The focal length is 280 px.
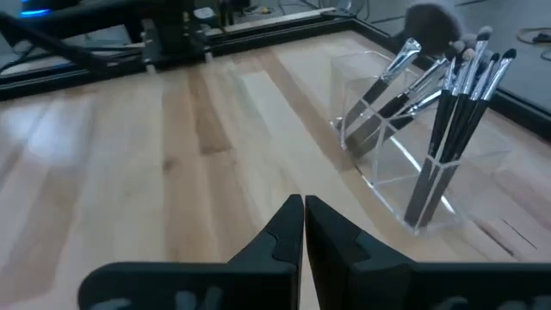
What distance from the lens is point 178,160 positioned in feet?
1.048

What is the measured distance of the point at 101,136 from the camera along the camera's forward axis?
367 mm

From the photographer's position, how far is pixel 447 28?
0.236 metres

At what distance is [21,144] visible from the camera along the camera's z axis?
36.8cm

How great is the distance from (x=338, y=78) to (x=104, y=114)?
0.336 metres

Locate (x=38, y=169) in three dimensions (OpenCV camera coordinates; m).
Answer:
(-0.280, 0.013, 0.327)

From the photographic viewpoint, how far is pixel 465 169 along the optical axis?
21.6 cm

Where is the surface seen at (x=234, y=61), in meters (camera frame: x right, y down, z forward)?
(-0.075, -0.177, 0.513)

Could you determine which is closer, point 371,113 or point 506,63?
point 506,63

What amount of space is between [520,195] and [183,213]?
1.001 ft

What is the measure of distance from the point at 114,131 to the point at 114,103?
0.082 meters

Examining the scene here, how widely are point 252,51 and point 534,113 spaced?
1.433 ft

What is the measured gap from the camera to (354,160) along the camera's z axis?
0.297 meters

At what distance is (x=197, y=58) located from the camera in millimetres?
518

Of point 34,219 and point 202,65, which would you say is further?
point 202,65

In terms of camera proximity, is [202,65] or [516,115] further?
[202,65]

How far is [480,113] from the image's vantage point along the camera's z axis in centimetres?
20.4
